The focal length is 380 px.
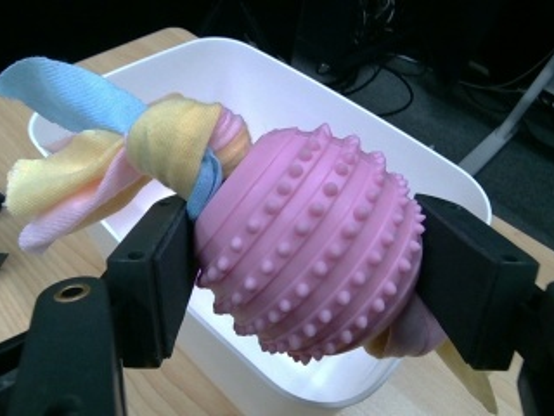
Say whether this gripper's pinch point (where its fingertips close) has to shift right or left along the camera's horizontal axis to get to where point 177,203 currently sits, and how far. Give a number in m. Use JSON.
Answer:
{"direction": "left", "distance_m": 0.032}

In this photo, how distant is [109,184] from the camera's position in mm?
98

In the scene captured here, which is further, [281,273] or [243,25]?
[243,25]

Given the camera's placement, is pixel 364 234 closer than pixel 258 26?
Yes

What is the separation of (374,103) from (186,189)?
5.553 ft

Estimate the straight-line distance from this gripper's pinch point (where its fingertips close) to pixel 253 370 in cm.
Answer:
7.5

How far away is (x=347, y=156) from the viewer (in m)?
0.09

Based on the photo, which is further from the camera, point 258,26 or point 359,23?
point 359,23

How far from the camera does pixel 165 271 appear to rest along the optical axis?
0.239 feet

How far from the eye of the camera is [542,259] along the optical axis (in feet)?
1.27

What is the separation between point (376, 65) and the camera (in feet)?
6.07

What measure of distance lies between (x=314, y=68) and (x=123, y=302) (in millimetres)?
1832

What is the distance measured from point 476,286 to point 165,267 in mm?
61

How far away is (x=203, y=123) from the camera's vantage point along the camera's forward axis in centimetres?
8.6

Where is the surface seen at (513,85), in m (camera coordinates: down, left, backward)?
(-0.546, -1.057, -1.682)

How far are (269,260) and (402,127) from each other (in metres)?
1.60

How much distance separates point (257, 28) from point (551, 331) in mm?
1463

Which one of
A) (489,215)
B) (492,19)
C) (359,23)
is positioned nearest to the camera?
(489,215)

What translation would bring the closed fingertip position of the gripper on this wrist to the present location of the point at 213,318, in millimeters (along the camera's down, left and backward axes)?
(84, 60, -198)

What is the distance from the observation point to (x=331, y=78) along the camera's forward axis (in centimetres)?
171.2

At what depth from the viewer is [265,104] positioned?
333mm

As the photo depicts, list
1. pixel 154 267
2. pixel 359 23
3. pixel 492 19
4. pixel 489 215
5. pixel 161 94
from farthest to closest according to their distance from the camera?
pixel 359 23
pixel 492 19
pixel 161 94
pixel 489 215
pixel 154 267

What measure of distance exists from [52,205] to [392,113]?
165.9 cm

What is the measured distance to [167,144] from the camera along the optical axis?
3.40 inches

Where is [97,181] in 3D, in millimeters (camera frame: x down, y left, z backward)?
(-7, 47, -98)

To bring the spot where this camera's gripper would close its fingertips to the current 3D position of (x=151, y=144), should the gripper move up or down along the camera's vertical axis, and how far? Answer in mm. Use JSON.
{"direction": "up", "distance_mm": 21}

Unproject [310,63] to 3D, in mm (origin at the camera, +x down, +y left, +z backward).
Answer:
(-683, -159, -1777)
